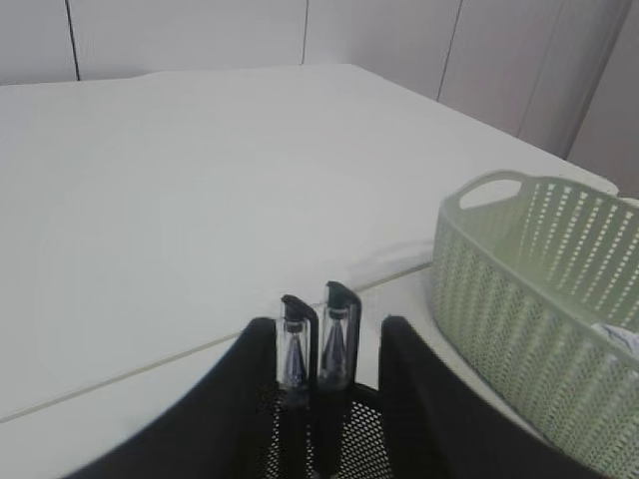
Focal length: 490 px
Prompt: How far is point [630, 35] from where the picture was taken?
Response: roughly 52 inches

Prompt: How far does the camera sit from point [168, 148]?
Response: roughly 22 inches

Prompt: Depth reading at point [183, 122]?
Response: roughly 25 inches

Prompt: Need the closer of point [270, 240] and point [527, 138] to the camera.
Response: point [270, 240]

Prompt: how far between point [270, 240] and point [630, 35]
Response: roughly 53 inches

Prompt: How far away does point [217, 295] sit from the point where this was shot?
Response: roughly 14 inches

